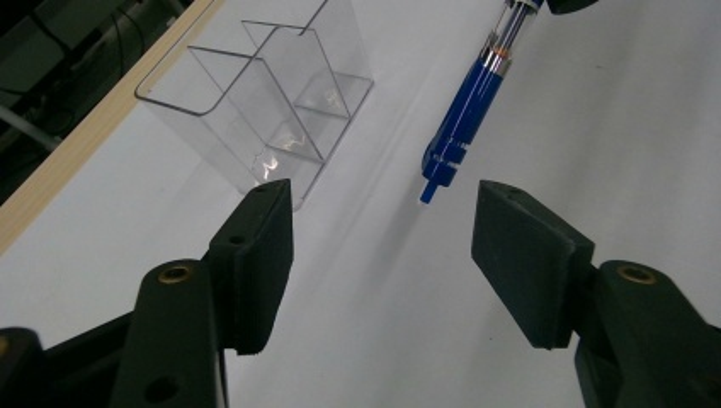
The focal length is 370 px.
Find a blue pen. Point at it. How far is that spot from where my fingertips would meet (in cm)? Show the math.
Where the fingertips would meet: pixel (392, 228), depth ≈ 11.4 cm
Blue pen: pixel (444, 155), depth ≈ 13.6 cm
Ahead = object depth − fingertip depth = 13.6 − 11.4 = 2.2 cm
Right of the fingertips ≈ 2.1 cm
Down from the fingertips ≈ -2.5 cm
Distance = √(ahead² + right² + down²) = √(2.2² + 2.1² + (-2.5)²) = 3.9 cm
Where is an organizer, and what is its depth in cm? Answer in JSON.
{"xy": [261, 106], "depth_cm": 19.4}
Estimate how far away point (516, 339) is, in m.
0.185
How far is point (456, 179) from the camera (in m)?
0.235
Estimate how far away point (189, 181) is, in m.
0.297
